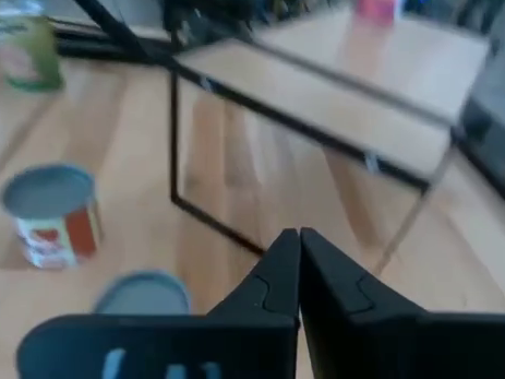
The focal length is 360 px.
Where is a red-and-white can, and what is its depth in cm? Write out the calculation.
Position in the image: (48, 193)
Edges: (43, 165), (59, 268)
Span in the image = sqrt((59 - 43)^2 + (268 - 165)^2) = 104 px
True span: about 8.2 cm
Distance = focal length * true span / span in the image = 360 * 8.2 / 104 = 28.4 cm
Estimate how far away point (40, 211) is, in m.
0.26
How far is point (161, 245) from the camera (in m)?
0.32
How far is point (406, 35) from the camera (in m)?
0.43
